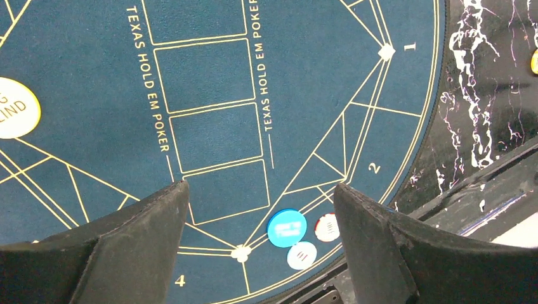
Operator: how much do we shift the wrist sideways to center the fingers on the yellow Big Blind button near (x=19, y=104)
(Unit: inches) Tell me briefly.
Robot: Maybe 7.9 inches left.
Operator: The yellow Big Blind button near (x=19, y=104): how far in front of the fingers, along the direction the hand points (inches)? Tell me briefly.
Robot: Close to 3.7 inches.
Operator: Left or right: which way must the jaws travel to line up with the blue button near (x=286, y=227)? Tell me briefly.
Robot: From what I can see, right.
Operator: how far do the fingers have to go forward to get to the blue button near (x=286, y=227)
(Unit: inches) Tell me briefly.
Robot: Around 2.5 inches to go.
